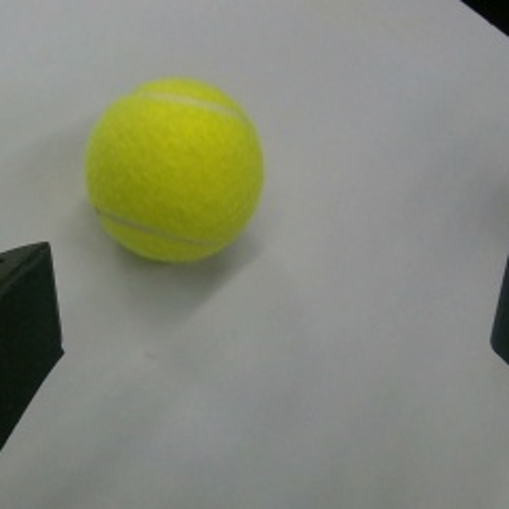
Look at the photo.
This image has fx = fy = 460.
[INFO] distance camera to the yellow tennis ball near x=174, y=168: 14.3 centimeters
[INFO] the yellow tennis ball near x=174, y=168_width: 6.1 centimeters
